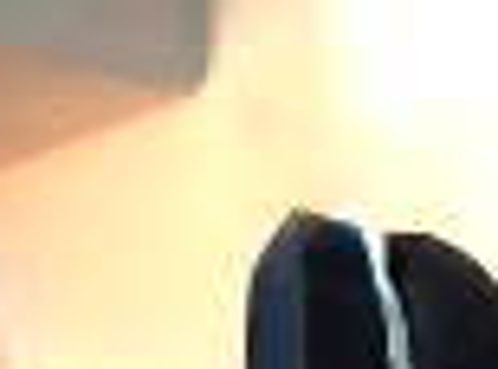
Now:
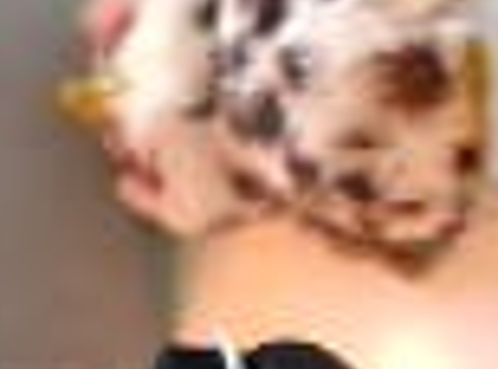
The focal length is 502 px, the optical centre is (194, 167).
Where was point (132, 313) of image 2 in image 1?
[172, 7]
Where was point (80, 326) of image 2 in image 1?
out of view
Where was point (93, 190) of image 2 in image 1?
out of view
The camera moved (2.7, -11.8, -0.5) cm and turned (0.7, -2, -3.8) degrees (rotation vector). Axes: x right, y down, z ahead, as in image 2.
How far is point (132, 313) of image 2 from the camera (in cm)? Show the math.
Match in image 1: (172, 7)
Lens distortion: too large to triangulate
Depth by eye ≈ 19.5 cm
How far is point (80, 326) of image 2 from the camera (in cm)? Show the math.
Match in image 1: out of view, so can't triangulate
Depth by eye ≈ 17.8 cm
